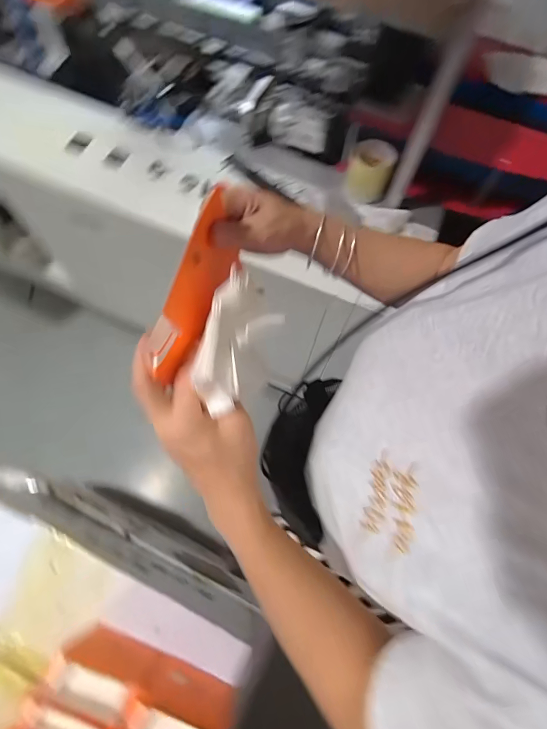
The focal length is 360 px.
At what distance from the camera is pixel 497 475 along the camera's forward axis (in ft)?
0.546

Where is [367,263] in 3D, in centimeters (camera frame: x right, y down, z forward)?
(10.4, -11.1, 40.1)

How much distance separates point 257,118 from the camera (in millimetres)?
800

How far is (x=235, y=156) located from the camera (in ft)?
2.712

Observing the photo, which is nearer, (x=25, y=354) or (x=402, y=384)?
(x=402, y=384)

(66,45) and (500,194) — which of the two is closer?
(500,194)

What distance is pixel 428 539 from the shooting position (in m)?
0.182

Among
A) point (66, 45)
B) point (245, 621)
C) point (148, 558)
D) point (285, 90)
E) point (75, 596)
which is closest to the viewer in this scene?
point (75, 596)

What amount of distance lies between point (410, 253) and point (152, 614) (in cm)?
67.2

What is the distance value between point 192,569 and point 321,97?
3.653ft

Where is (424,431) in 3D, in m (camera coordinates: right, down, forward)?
(0.088, 0.039, 0.212)

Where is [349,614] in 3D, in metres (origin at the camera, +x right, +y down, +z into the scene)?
(0.060, 0.198, 0.289)

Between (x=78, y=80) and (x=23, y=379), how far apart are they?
110.9 centimetres

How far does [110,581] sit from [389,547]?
23.54 inches

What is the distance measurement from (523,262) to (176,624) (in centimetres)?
69.3

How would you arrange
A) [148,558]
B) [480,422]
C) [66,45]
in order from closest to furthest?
[480,422] → [148,558] → [66,45]

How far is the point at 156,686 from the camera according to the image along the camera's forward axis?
47.8 cm

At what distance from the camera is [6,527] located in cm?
65.8

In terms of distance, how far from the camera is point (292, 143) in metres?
0.819

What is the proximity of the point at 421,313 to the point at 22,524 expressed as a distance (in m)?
0.770

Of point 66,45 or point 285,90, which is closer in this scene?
point 285,90

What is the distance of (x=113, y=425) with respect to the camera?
1754mm

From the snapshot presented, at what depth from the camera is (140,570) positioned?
652 mm
